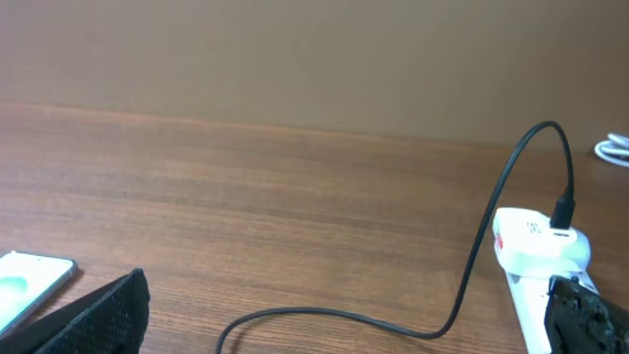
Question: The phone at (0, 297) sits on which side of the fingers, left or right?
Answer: Left.

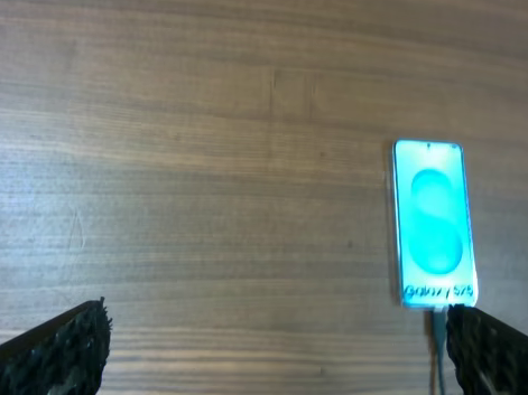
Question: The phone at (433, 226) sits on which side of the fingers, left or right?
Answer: Right.

